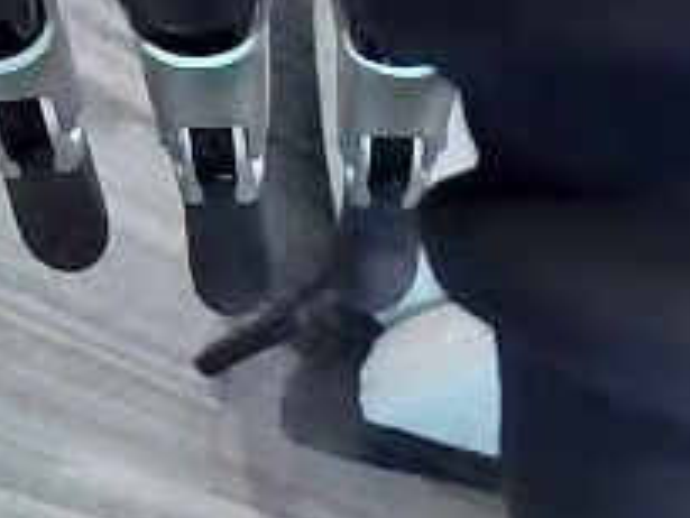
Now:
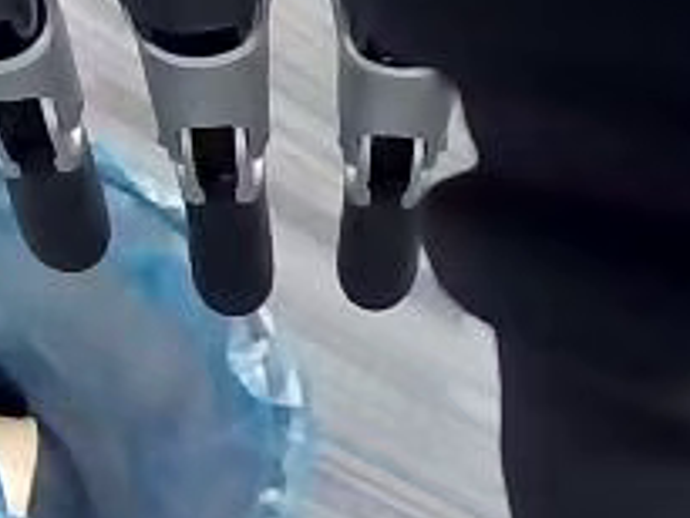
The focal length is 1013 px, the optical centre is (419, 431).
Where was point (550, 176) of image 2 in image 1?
on the gripper
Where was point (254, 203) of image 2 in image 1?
on the gripper
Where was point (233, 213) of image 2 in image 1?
on the gripper
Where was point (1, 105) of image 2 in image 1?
on the gripper
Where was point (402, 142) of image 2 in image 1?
on the gripper
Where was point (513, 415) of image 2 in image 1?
on the gripper
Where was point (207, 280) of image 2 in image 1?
on the gripper
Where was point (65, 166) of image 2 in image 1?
on the gripper
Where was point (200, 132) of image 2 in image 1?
on the gripper
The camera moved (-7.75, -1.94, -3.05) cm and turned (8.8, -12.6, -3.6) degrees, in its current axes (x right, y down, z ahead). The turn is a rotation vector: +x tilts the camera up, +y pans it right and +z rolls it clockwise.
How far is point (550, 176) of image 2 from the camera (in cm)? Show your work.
Match in image 1: it moves with the camera, so can't triangulate
Depth by eye ≈ 6.0 cm
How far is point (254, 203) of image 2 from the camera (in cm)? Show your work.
Match in image 1: it moves with the camera, so can't triangulate
Depth by eye ≈ 17.1 cm
